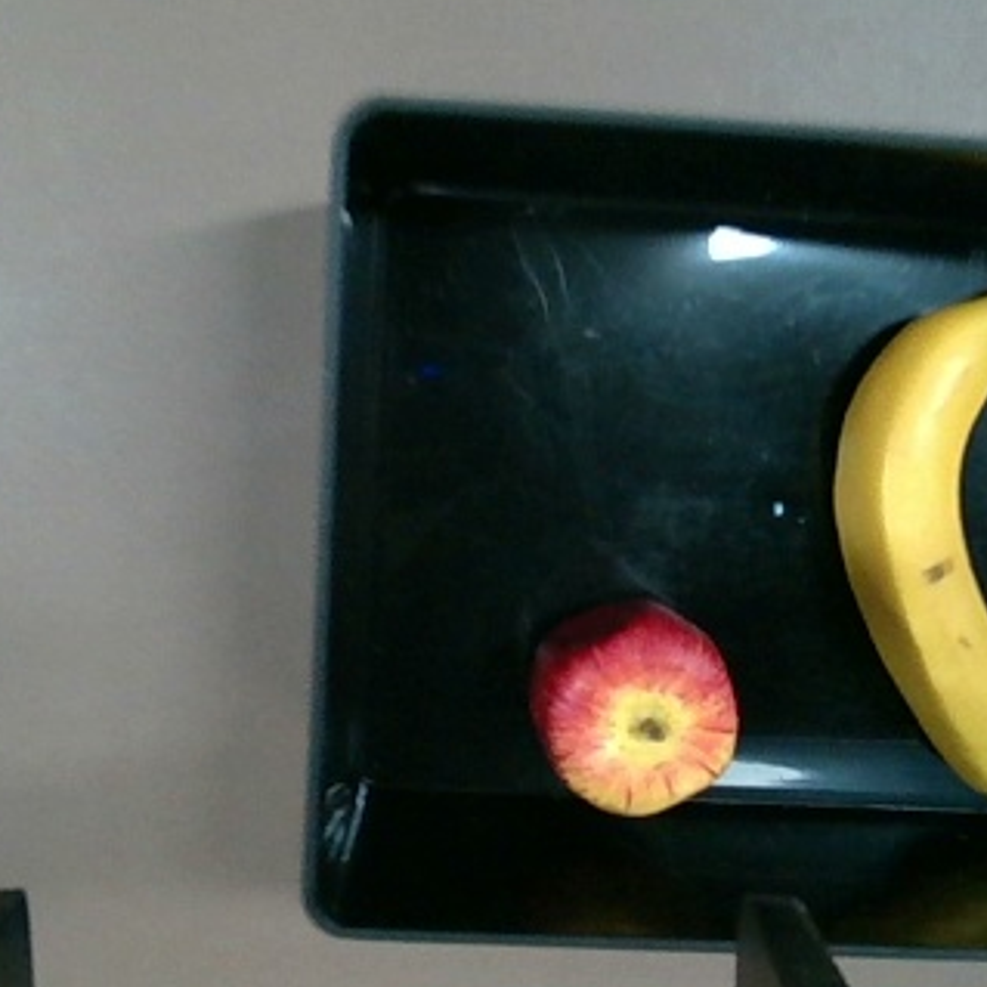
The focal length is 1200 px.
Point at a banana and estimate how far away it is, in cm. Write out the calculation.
Position in the image: (926, 388)
Edge pixels: (941, 756), (961, 304)
Apparent span = √((961 - 941)² + (756 - 304)²) = 452 px
Real span ≈ 16.1 cm
Depth = focal length · real span / apparent span = 1200 · 16.1 / 452 = 42.7 cm
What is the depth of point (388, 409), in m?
0.433
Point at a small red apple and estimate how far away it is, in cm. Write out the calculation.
Position in the image: (629, 682)
Edge pixels: (597, 606), (672, 806)
Apparent span = √((672 - 597)² + (806 - 606)²) = 214 px
Real span ≈ 7.0 cm
Depth = focal length · real span / apparent span = 1200 · 7.0 / 214 = 39.3 cm
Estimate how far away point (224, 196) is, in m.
0.422
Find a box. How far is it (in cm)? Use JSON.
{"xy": [611, 326], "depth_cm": 43.2}
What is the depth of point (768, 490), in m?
0.441
